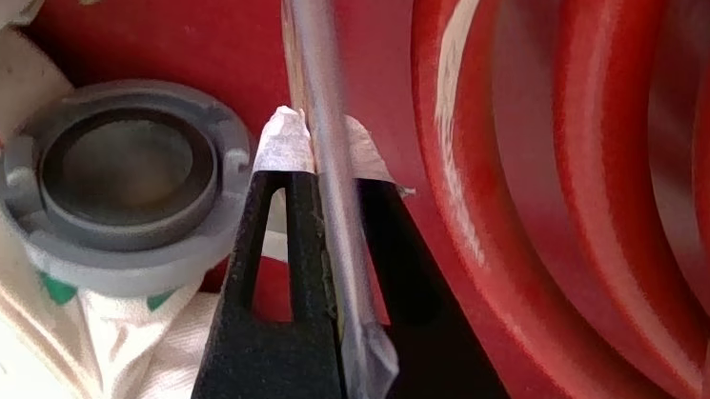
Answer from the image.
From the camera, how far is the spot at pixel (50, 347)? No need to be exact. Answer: 11 in
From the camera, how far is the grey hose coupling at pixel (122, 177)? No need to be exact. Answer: 10 in
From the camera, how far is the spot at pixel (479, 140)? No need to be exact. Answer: 6 in
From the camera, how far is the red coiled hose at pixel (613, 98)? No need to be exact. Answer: 5 in
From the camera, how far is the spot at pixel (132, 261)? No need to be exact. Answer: 9 in
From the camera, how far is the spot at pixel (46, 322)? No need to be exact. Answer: 10 in
